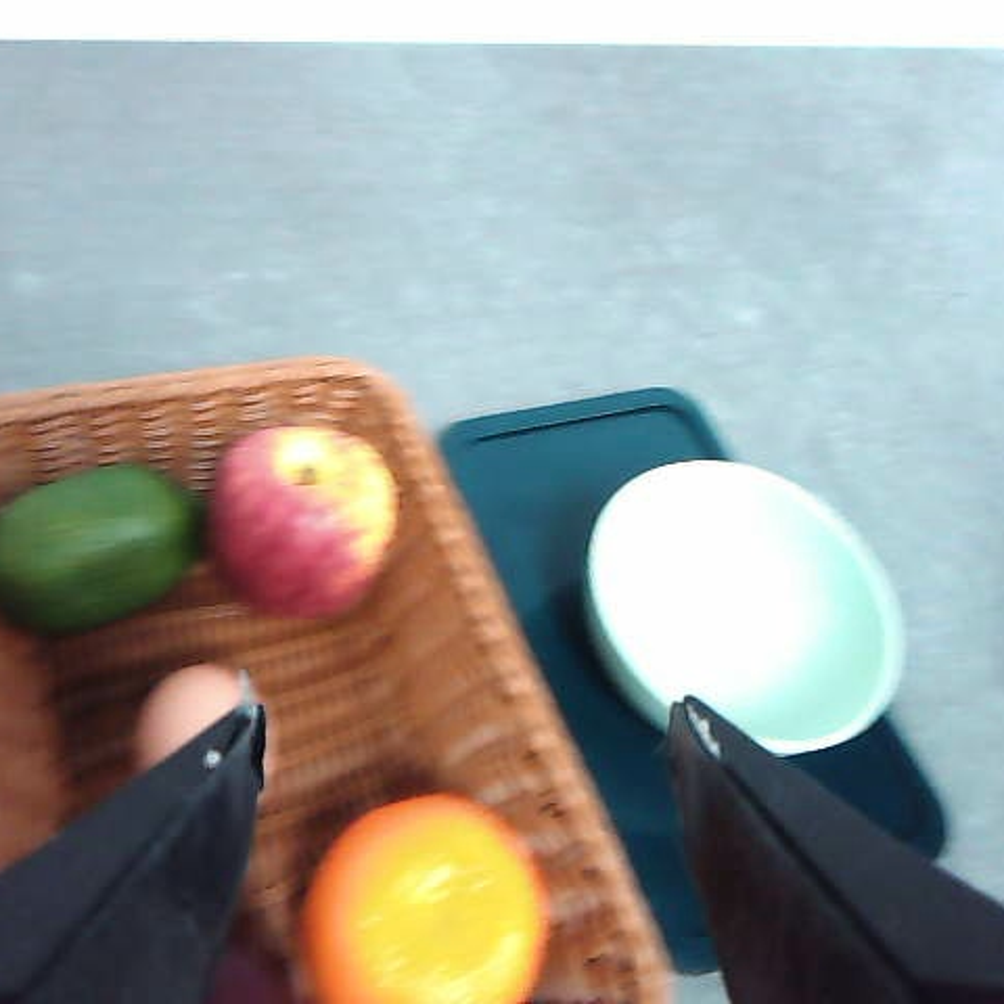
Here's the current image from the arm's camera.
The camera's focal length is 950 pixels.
Claim one: the red apple sits left of the green fruit at (86, 544). Claim two: the red apple sits right of the green fruit at (86, 544). Which claim is false, the first claim or the second claim?
=> The first claim
Is it wrong to say the red apple isn't to the left of the green fruit at (86, 544)?
=> No
